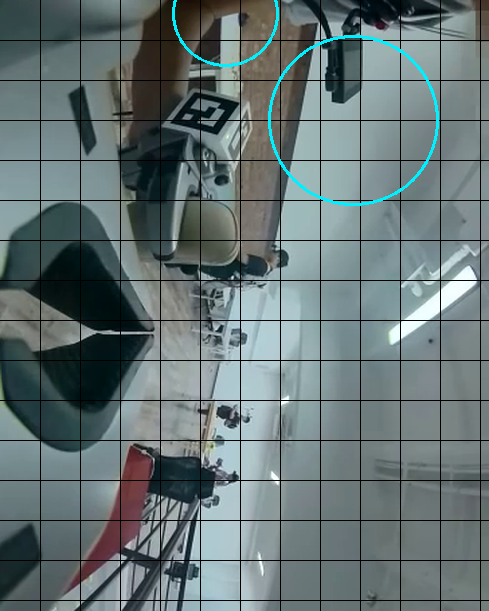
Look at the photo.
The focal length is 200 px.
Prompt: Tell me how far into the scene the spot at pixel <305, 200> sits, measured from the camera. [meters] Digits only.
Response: 2.55

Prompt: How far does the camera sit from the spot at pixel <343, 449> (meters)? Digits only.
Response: 2.22

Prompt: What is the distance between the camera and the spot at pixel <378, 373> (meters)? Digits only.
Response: 2.75

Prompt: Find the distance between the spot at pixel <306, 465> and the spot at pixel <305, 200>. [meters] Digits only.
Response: 3.56

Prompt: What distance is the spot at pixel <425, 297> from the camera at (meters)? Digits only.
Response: 1.95

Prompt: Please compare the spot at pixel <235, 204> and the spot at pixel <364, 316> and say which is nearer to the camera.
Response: spot at pixel <235, 204>

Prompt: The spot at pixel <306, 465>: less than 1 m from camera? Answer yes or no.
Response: no

